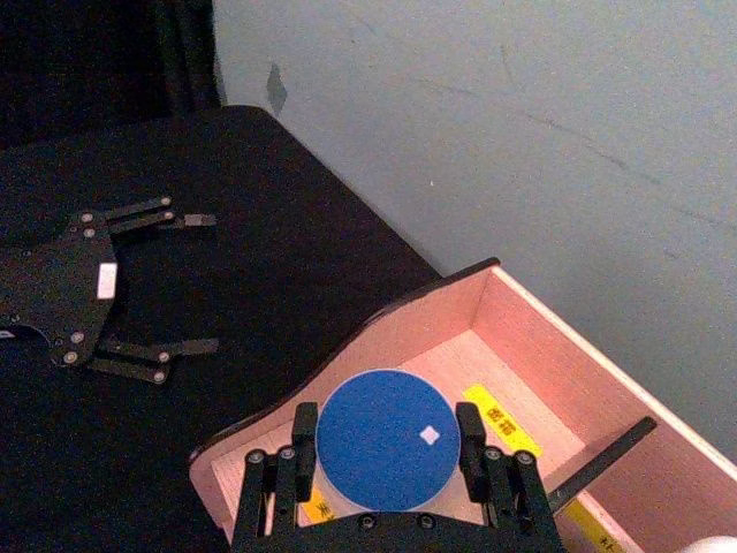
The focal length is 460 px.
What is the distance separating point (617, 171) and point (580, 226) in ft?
0.153

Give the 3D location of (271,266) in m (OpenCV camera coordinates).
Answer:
(-0.093, -0.010, 0.447)

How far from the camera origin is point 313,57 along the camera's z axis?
1.725 feet

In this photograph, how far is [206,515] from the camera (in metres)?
0.278

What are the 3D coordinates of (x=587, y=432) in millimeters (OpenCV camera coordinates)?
(115, 81, 233)

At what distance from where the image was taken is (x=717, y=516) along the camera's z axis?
0.187 metres

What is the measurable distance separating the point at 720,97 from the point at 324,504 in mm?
270

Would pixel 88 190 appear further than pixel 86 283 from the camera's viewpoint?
Yes

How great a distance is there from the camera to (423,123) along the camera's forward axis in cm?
40.7

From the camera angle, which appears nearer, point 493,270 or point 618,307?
point 493,270

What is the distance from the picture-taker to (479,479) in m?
0.136

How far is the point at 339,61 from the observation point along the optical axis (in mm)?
485

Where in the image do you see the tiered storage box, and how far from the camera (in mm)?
(553, 334), 232 mm

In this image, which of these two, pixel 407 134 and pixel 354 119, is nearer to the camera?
pixel 407 134

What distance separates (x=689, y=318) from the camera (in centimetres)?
26.7

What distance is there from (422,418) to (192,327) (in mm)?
284

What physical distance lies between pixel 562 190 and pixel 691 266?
91 mm

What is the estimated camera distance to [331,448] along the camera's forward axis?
0.149 m

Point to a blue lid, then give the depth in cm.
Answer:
(380,437), 15.0 cm
